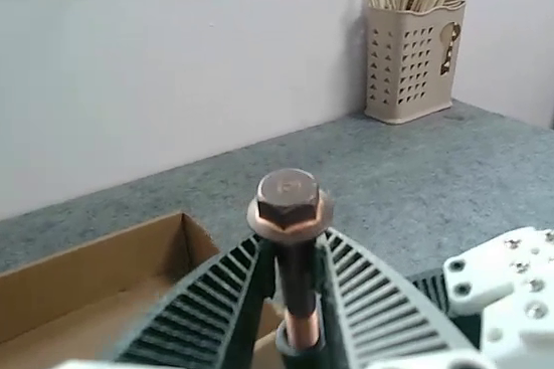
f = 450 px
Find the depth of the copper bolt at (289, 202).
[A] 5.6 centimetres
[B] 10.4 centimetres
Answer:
B
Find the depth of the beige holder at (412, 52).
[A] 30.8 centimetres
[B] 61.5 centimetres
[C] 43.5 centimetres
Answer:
B
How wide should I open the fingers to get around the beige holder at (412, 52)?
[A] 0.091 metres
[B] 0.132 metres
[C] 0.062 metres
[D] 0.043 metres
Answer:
B
